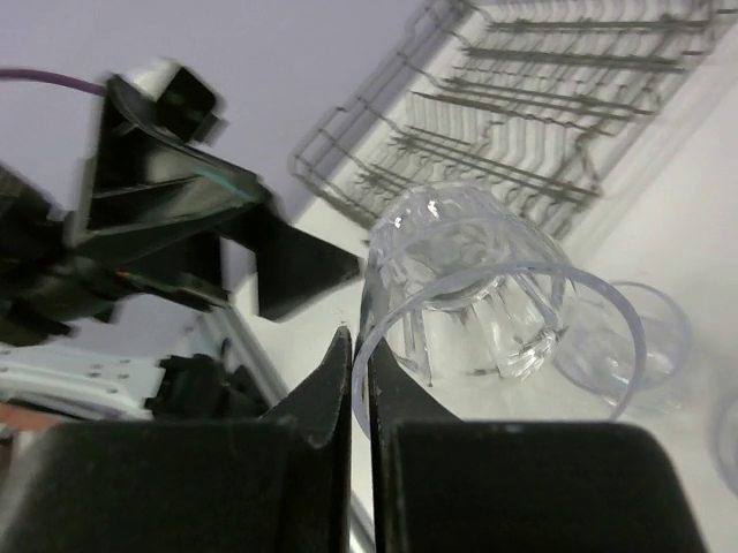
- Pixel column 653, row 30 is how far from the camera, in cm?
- 53.5 cm
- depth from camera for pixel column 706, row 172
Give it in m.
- 0.415 m
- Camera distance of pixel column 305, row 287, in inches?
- 10.5 in
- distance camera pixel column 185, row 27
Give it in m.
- 0.642 m
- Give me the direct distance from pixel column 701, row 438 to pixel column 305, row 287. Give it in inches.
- 11.9 in
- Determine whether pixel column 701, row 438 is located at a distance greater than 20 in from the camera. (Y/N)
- N
